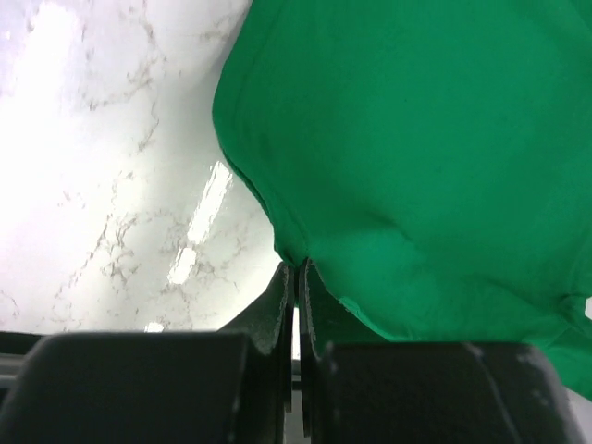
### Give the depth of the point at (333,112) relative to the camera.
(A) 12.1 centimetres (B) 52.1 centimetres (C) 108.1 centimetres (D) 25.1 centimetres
D

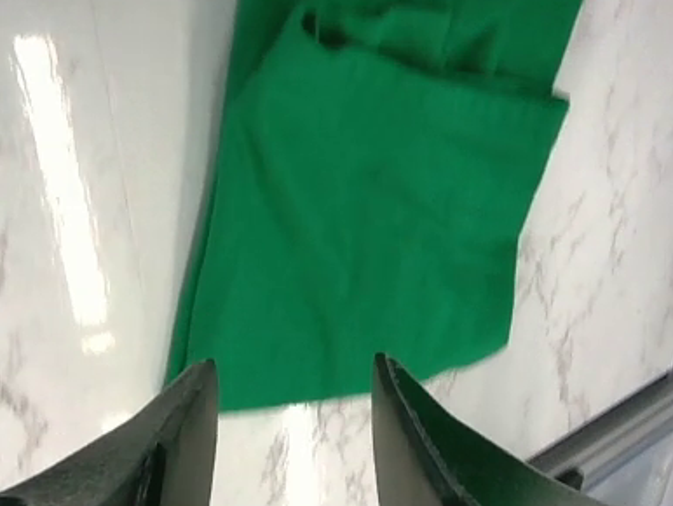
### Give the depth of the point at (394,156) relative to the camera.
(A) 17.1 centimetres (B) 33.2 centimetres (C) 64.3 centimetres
B

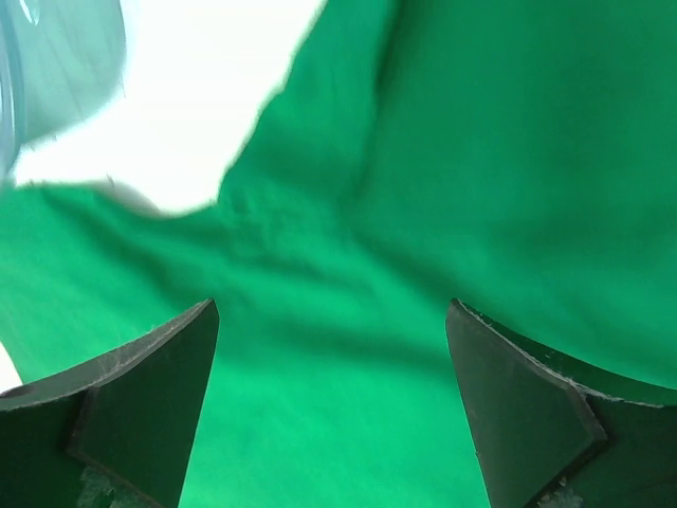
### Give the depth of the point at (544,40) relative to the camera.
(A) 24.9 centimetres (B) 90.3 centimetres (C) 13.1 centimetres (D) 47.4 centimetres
C

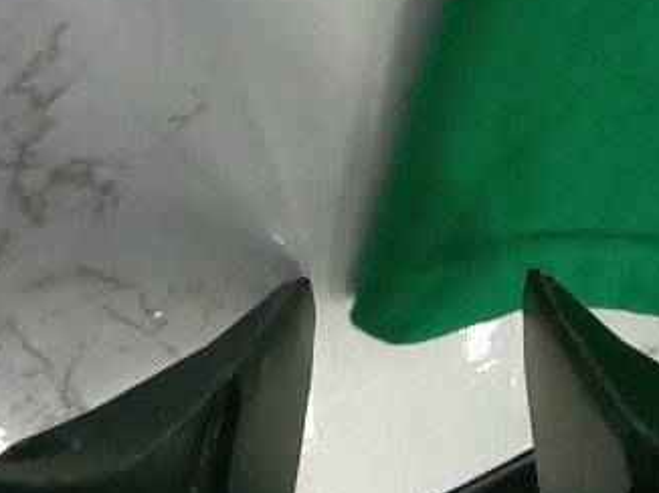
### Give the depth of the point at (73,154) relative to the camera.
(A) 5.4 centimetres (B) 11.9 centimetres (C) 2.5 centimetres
B

